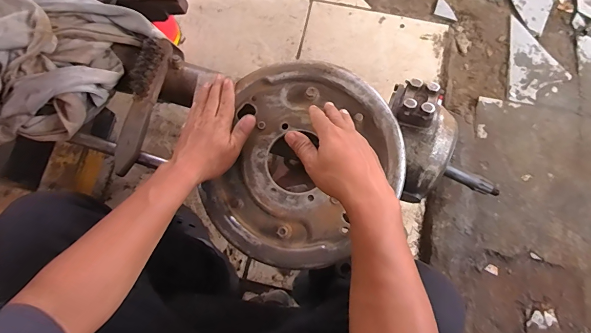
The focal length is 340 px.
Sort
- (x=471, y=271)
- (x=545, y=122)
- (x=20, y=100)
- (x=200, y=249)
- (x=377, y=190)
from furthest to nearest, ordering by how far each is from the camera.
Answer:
(x=545, y=122), (x=471, y=271), (x=200, y=249), (x=20, y=100), (x=377, y=190)

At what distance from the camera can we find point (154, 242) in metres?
0.41

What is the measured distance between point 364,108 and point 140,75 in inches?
13.41

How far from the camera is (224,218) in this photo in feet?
1.63

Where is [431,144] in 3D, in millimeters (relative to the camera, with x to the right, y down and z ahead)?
(200, -32, 506)

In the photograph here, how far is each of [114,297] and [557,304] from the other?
0.91 m

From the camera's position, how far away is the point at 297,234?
19.65 inches

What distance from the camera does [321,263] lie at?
47.9 centimetres

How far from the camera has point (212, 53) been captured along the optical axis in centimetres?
95.8

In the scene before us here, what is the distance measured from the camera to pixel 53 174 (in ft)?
2.23

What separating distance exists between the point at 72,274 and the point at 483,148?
92.9 cm

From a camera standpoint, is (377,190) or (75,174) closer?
(377,190)

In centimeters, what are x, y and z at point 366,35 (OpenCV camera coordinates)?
(20.1, -36.9, 97.2)

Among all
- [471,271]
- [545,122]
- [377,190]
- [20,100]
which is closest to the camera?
[377,190]

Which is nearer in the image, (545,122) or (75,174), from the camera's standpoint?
(75,174)

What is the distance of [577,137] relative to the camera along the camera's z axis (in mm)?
886

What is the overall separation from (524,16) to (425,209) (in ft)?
2.07

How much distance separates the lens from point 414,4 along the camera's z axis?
992 mm

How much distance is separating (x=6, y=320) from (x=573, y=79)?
1241 millimetres

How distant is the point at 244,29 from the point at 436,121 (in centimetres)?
66.7

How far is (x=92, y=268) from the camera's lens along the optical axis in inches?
13.95

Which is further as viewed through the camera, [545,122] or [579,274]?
[545,122]

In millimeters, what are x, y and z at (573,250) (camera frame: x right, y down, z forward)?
(661, 199, 819)
